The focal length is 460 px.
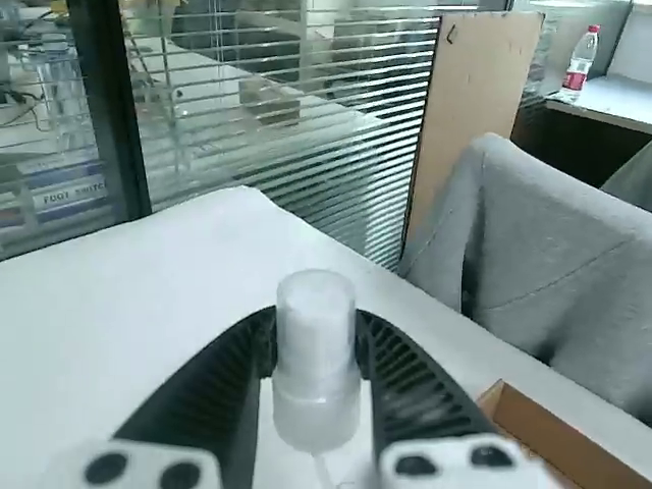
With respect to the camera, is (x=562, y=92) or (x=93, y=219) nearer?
(x=93, y=219)

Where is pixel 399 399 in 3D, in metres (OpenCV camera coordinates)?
(0.013, 0.032, 0.095)

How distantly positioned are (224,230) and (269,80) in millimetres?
262

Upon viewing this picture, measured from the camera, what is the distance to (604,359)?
41.0cm

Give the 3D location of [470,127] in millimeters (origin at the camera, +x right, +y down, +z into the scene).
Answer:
(306, -267, 1049)

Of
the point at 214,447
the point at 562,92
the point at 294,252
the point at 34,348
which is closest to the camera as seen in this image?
the point at 214,447

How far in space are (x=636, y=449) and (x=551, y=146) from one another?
1165mm

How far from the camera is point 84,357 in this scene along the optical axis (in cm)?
44.4

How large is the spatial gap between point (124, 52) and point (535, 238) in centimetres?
50.1

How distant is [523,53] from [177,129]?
0.821m

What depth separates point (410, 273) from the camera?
1.920 ft

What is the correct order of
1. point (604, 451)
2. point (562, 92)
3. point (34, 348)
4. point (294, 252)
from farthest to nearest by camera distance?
point (562, 92) → point (294, 252) → point (34, 348) → point (604, 451)

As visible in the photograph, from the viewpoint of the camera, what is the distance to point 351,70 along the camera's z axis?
0.830m

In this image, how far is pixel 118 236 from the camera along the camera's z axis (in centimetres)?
61.2

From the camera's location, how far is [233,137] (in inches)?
28.98

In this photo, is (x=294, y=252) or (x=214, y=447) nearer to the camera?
(x=214, y=447)

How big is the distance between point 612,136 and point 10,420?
141.5cm

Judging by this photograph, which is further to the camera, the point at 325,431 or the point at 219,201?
the point at 219,201

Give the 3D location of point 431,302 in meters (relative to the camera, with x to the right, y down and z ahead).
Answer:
(0.112, 0.067, 0.540)

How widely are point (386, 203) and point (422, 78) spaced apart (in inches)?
11.02

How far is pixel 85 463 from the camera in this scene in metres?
0.070

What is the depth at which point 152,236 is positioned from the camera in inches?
24.34

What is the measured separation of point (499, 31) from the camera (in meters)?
0.982
